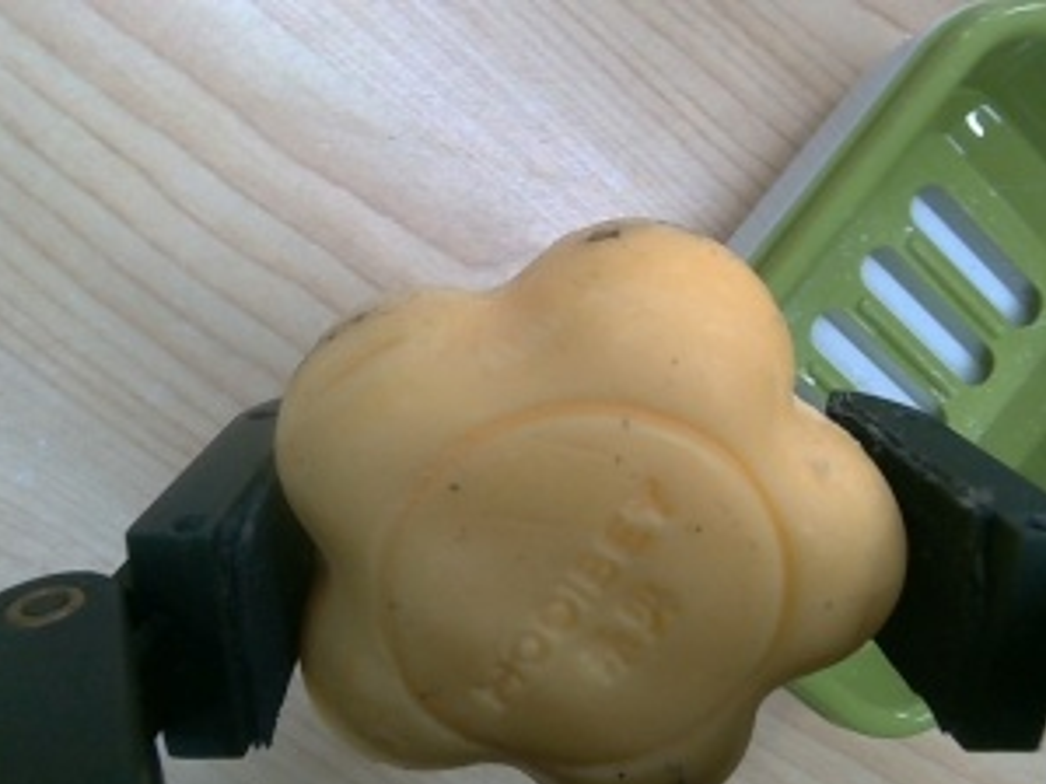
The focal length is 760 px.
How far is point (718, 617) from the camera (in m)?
0.062
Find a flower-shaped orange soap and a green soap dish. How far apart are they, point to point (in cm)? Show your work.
Flower-shaped orange soap: pixel (603, 526), depth ≈ 6.0 cm
Green soap dish: pixel (1002, 239), depth ≈ 17.1 cm
Difference across the image ≈ 11.2 cm
Depth difference = 17.1 − 6.0 = 11.1 cm
Straight-line distance = √(difference across the image² + depth difference²) = √(11.2² + 11.1²) = 15.8 cm
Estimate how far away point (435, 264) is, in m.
0.160
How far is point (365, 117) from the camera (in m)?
0.154
